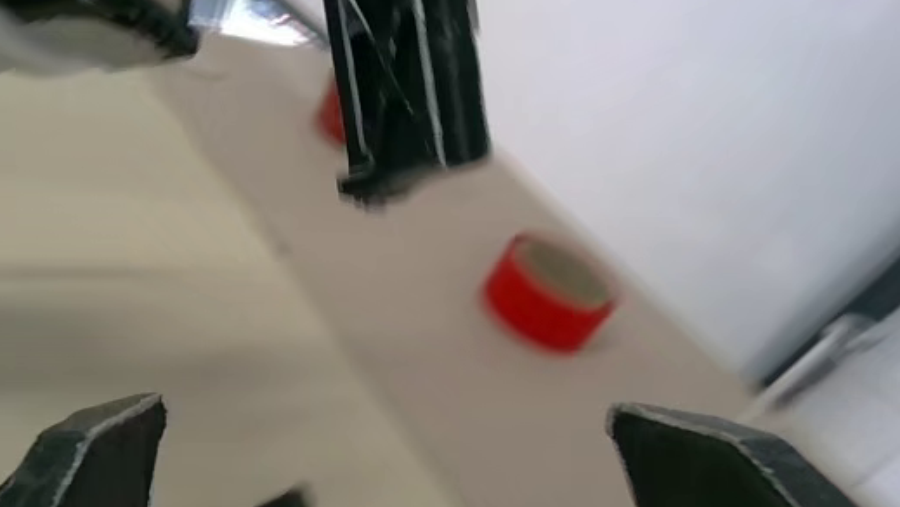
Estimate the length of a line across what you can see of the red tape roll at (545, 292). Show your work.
Physical size ~ 9.0 cm
Opposite edges: (497, 263), (599, 325)
Apparent size = sqrt((599 - 497)**2 + (325 - 263)**2) = 119 px
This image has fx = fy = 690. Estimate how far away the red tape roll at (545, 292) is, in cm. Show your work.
Distance from the camera = focal length * physical size / apparent size = 690 * 9.0 / 119 = 52.2 cm
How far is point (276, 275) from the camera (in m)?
0.451
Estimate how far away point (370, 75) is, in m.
0.141
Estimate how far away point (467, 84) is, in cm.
13.2
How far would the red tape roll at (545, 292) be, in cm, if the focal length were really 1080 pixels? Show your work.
Distance from the camera = focal length * physical size / apparent size = 1080 * 9.0 / 119 = 81.7 cm
